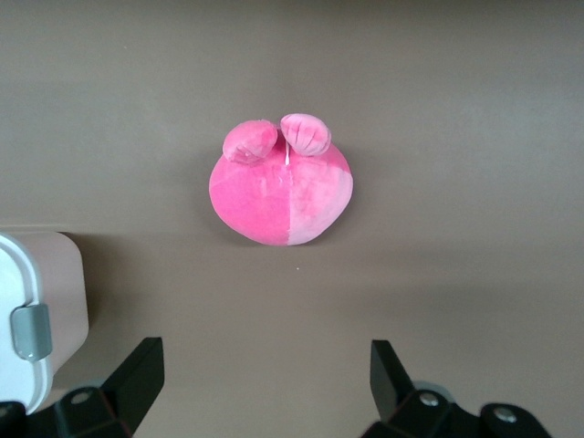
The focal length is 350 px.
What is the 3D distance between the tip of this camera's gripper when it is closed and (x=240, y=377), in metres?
0.457

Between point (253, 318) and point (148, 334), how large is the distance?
0.170 meters

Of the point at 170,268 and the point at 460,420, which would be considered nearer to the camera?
the point at 460,420

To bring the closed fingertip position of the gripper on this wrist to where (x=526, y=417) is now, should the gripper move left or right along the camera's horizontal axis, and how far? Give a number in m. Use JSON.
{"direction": "right", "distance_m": 0.074}

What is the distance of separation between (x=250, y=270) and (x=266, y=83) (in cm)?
27.9

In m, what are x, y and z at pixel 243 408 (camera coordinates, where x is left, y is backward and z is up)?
(0.084, -0.578, -0.310)

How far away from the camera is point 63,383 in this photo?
568mm

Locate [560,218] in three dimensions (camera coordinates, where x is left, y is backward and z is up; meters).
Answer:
(-0.412, -0.540, 0.003)

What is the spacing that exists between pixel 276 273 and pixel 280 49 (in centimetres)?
32.9

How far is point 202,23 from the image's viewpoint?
1.628 feet

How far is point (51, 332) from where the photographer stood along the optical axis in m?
0.427

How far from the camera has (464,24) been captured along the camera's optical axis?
1.642 ft

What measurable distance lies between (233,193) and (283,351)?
0.951ft

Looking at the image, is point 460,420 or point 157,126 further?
point 157,126

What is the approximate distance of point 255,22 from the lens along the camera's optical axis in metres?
0.497

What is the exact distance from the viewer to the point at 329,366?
1.867ft

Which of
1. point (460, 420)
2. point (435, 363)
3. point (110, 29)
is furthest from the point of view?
point (435, 363)

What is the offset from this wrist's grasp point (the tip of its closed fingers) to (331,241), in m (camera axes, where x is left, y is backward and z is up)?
(-0.068, -0.378, 0.028)

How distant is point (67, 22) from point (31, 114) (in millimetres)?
141

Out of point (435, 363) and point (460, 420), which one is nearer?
point (460, 420)

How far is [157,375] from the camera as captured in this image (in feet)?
0.491

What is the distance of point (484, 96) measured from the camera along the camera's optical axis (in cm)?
51.5

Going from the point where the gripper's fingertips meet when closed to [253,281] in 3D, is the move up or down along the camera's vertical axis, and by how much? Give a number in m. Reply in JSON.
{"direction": "down", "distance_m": 0.035}

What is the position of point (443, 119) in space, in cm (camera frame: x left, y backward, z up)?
(-22.1, -51.9, 14.8)

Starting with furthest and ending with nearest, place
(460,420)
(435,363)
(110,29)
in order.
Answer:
(435,363) → (110,29) → (460,420)

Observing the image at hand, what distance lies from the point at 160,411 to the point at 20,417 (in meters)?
0.551

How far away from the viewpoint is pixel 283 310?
21.89 inches
